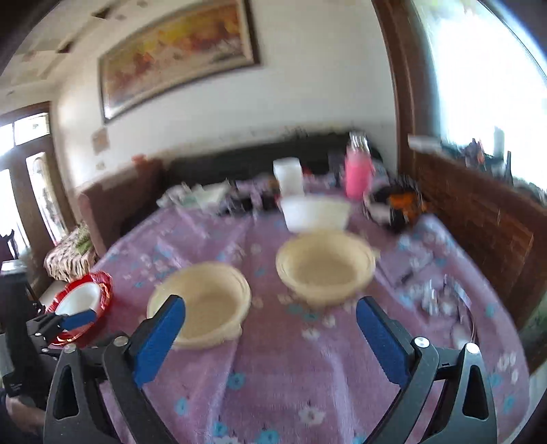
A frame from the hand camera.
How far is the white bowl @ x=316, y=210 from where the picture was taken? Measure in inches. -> Around 14.0 inches.
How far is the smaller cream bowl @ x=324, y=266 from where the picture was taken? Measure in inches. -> Around 13.7 inches.
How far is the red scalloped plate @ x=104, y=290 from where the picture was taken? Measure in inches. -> Around 11.1 inches.
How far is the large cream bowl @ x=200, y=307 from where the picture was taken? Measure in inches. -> Around 11.8 inches.
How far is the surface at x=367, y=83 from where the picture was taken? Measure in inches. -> Around 53.0 inches.
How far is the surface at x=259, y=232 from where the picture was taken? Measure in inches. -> Around 19.3 inches.
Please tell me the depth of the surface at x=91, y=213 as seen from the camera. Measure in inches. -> The depth is 41.6 inches.
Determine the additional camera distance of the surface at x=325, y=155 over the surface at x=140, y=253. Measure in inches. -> About 40.8 inches further away.
